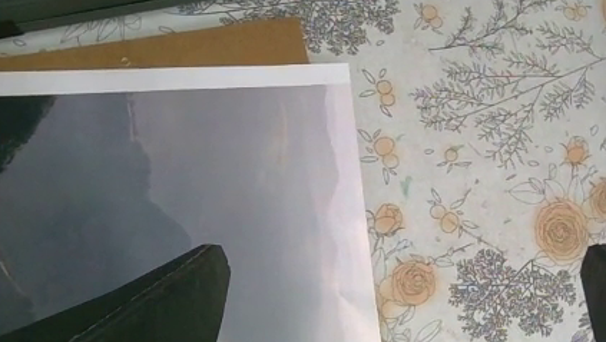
**Given 0.9 metres, is the spot at (360, 3) nearer the camera than that? (yes/no)**
Yes

**Between the spot at (2, 258) and the spot at (189, 282), which is further from where the shot was taken?**
The spot at (2, 258)

**What depth would a depth sensor at the camera report for the spot at (245, 205)?**
0.345 metres

**What's the z-distance of the spot at (196, 155) from the camera?**
0.347 metres

**Distance of the spot at (196, 155) relative to the spot at (400, 96)?**
0.124 metres

**How far does the camera sit from the spot at (400, 96)?**
0.373 metres

